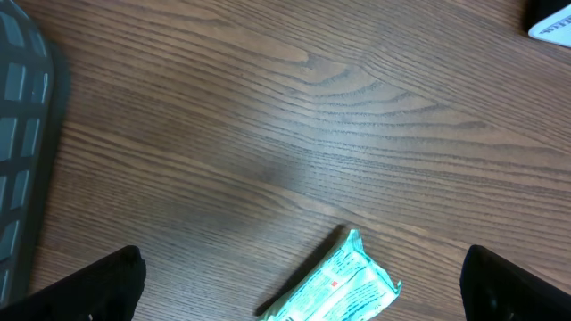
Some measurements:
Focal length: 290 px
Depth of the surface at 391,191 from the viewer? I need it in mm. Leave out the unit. 276
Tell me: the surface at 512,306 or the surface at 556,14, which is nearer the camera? surface at 512,306
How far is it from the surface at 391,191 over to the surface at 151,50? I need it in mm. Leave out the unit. 249
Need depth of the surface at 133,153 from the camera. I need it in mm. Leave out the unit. 250
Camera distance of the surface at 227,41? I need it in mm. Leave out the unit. 249
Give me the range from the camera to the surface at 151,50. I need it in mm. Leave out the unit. 243
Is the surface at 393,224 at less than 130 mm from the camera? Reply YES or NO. NO
